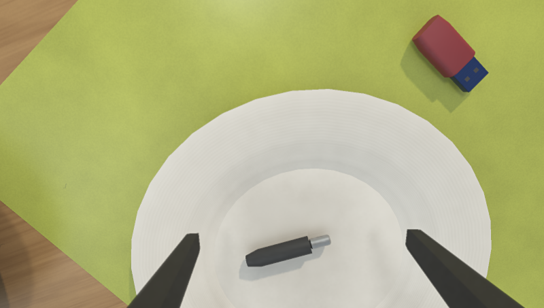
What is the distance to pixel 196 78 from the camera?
0.455ft

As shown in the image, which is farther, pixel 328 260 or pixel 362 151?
pixel 328 260

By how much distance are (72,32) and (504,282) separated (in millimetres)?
268

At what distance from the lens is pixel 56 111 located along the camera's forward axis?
140 millimetres

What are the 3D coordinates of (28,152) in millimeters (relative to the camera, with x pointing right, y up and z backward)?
(-123, 1, -145)

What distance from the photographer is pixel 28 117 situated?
0.461 ft

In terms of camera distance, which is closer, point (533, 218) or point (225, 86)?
point (225, 86)

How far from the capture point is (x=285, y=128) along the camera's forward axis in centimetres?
13.4

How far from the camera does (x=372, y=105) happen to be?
130mm

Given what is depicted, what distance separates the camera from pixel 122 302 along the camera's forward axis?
0.17 m

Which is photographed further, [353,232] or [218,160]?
[353,232]

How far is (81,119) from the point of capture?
142 millimetres

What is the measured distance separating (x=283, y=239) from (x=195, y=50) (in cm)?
10.6

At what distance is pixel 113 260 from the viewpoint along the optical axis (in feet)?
0.53

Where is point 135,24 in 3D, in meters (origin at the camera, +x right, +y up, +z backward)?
(-0.062, 0.059, -0.132)

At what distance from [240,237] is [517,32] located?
0.17 m

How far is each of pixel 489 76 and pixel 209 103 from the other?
0.452ft
